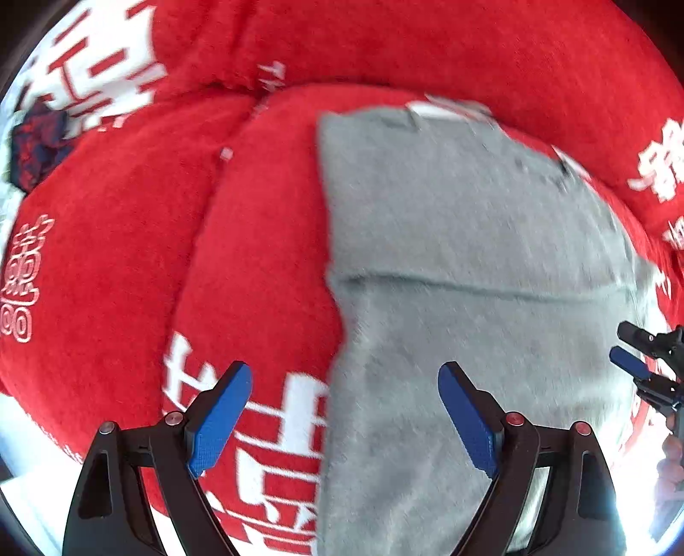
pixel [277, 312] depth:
174 mm
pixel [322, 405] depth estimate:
158 mm
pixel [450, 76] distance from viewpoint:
190 mm
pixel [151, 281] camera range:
183 mm
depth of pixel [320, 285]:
176 mm
